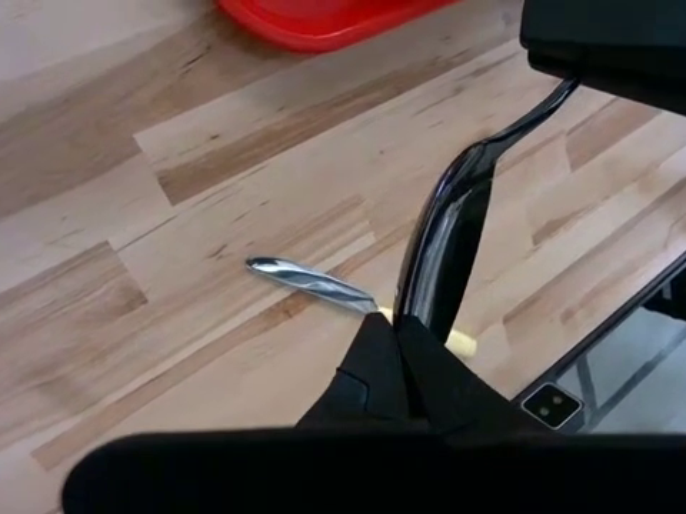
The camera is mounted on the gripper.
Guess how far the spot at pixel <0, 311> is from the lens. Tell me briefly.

Roughly 0.248 m.

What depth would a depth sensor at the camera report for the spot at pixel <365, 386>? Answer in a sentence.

It's roughly 0.071 m from the lens.

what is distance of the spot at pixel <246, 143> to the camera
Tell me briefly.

Close to 0.284 m.

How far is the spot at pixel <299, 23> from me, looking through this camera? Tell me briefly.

0.273 m from the camera.

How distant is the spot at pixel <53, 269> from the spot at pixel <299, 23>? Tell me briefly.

About 0.195 m, straight-line.

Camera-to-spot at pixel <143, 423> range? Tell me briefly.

Depth: 0.295 m.

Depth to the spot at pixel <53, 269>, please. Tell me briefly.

Looks like 0.254 m.

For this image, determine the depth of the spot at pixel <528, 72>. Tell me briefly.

Maybe 0.370 m.

